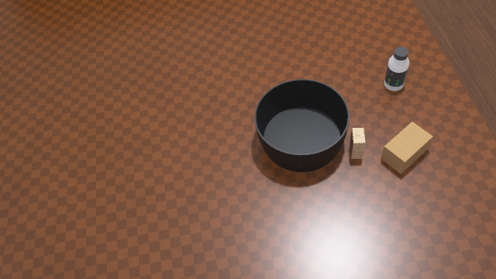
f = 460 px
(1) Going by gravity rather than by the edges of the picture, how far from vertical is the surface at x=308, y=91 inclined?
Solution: Approximately 5°
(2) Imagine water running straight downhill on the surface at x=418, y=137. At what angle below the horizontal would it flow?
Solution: Approximately 0°
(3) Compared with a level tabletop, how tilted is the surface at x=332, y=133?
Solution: Approximately 0°
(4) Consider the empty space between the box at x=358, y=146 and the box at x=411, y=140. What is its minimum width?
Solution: Approximately 39 mm
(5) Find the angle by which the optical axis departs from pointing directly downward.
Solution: Approximately 34°
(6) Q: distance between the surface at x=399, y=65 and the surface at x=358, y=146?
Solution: Approximately 221 mm
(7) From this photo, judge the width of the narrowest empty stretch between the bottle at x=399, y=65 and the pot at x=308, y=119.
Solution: Approximately 149 mm
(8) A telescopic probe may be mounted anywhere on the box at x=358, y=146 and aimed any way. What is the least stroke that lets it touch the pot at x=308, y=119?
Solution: Approximately 8 mm
